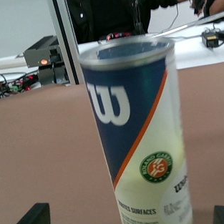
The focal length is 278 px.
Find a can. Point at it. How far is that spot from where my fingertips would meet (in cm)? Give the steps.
Where the fingertips would meet: at (132, 221), depth ≈ 16.4 cm
Can: at (141, 178), depth ≈ 22.7 cm
Ahead = object depth - fingertip depth = 22.7 - 16.4 = 6.3 cm
Right of the fingertips ≈ 0.4 cm
Down from the fingertips ≈ -1.2 cm
Total distance = sqrt(ahead^2 + right^2 + down^2) = sqrt(6.3^2 + 0.4^2 + (-1.2)^2) = 6.4 cm
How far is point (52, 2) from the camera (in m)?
0.641
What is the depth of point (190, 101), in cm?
59.9
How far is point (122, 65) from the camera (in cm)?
18.4
